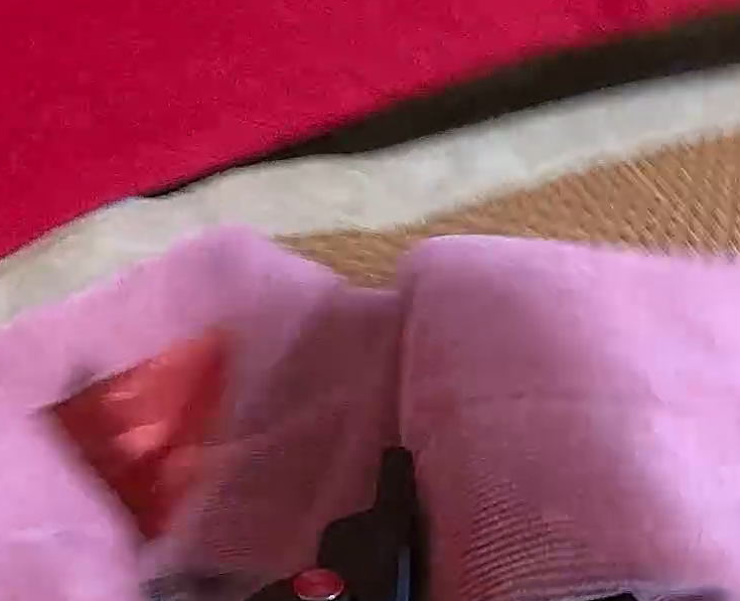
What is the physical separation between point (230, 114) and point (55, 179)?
0.320ft

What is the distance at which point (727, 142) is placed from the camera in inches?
10.89

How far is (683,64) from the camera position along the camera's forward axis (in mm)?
307

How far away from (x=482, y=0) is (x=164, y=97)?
164 mm

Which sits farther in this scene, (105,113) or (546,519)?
(105,113)

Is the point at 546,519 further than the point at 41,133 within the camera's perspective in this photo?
No

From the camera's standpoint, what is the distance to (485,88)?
0.303m

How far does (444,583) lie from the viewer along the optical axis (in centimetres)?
8.5

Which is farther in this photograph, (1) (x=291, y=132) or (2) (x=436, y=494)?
(1) (x=291, y=132)

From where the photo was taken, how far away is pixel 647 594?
0.076 meters

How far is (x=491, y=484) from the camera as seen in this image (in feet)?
0.305

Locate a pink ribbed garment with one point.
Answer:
(591, 419)

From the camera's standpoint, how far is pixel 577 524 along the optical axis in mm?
83

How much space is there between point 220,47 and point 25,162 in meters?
0.117

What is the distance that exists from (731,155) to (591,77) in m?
0.087

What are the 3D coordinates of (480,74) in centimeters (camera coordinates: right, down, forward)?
(5.5, -11.5, 29.9)

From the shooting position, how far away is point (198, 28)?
0.273 meters

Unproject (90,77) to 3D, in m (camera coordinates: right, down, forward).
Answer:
(-0.141, -0.110, 0.273)
